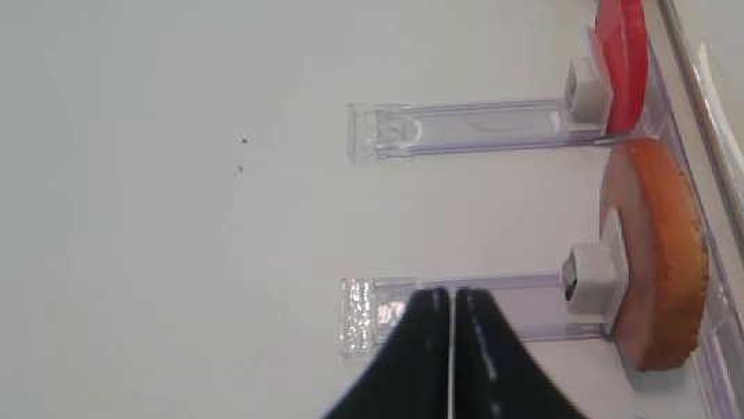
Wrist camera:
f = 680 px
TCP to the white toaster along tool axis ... Not in frame
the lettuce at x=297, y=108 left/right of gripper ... No lettuce in this image
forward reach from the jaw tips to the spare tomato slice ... 9.6 inches
